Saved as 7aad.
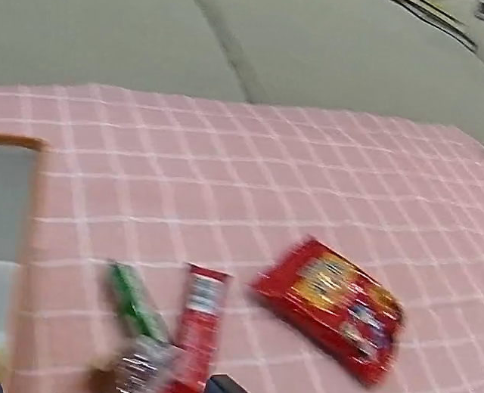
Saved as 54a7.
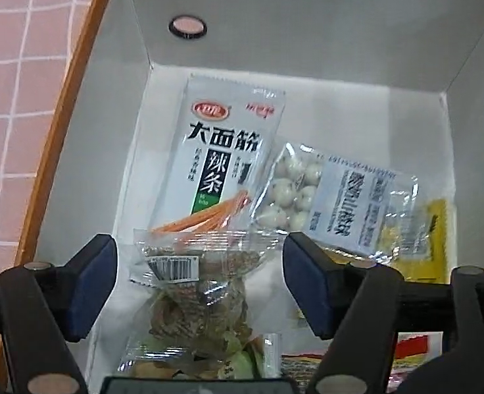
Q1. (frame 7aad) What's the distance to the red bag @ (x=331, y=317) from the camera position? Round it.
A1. 16 inches

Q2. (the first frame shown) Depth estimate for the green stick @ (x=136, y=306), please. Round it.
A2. 15 inches

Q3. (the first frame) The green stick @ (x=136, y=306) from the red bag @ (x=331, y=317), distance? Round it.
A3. 6 inches

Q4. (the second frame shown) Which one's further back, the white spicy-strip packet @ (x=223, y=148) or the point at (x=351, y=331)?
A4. The white spicy-strip packet @ (x=223, y=148)

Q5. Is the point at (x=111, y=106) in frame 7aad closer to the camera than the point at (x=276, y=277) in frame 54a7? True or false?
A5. False

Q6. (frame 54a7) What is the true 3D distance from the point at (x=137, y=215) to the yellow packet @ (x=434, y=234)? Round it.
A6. 7 inches

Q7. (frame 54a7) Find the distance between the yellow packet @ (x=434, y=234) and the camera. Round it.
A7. 11 inches

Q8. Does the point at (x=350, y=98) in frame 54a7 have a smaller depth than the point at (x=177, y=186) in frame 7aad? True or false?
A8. True

